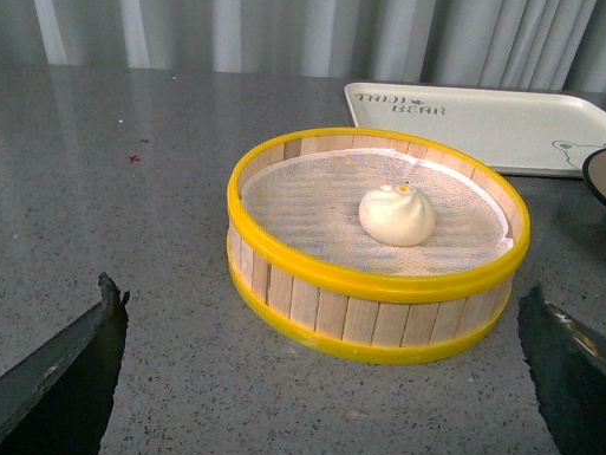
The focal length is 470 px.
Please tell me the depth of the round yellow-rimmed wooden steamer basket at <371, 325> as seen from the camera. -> Estimated at 284 millimeters.
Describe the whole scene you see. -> A round wooden steamer with yellow rims sits on a dark speckled surface, with a single cream-white bun inside it. Behind it is a white tray with dark edges and some lettering, and part of a dark round object shows at the right edge. Dark gripper fingers come in from both lower sides, and there is a pale panelled wall at the back.
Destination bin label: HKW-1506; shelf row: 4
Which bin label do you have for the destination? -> HKW-1506
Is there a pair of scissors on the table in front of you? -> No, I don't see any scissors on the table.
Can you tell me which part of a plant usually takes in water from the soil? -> The roots
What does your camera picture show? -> It shows a pale bun in a yellow-rimmed wooden steamer on a dark speckled surface, with a white tray behind it.
